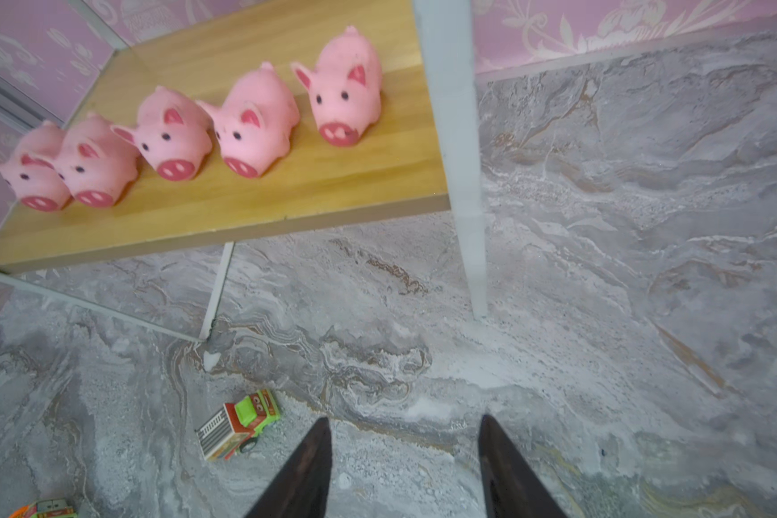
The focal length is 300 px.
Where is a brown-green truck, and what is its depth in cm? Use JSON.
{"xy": [238, 424], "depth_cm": 23.7}
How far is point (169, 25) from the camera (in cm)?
37.8
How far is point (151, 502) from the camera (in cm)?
26.1
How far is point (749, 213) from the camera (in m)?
0.239
